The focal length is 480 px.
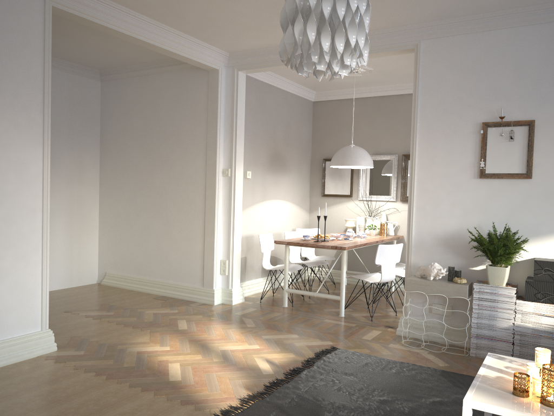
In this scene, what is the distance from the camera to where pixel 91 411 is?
2.72 meters

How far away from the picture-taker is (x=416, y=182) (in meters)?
4.33

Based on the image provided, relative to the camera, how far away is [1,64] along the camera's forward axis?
10.8 feet

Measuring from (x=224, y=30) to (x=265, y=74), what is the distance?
1501mm

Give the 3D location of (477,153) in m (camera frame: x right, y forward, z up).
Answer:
(1.70, 4.06, 0.52)

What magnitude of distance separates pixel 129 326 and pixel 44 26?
2592 mm

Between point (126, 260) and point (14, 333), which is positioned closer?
point (14, 333)

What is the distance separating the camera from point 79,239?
6.16m

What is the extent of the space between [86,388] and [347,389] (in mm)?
1667

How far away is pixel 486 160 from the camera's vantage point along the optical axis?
4.03 m

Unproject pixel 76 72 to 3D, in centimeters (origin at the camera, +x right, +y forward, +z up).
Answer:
(-250, 599, 178)

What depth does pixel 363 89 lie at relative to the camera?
22.0 ft

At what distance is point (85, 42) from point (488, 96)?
400cm

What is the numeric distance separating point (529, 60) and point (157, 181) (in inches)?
161

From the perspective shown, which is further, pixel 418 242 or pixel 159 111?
pixel 159 111

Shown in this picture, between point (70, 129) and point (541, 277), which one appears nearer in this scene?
point (541, 277)

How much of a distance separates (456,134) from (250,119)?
2.57 metres

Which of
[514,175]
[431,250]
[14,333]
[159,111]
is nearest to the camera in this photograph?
[14,333]

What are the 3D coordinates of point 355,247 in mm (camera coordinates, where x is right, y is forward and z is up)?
(826, 5070, -340)

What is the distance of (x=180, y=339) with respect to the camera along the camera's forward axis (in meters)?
4.09

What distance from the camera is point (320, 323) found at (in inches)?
186

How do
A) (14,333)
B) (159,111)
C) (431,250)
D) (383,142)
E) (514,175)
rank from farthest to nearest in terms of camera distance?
(383,142) → (159,111) → (431,250) → (514,175) → (14,333)

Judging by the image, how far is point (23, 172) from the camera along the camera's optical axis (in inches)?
136
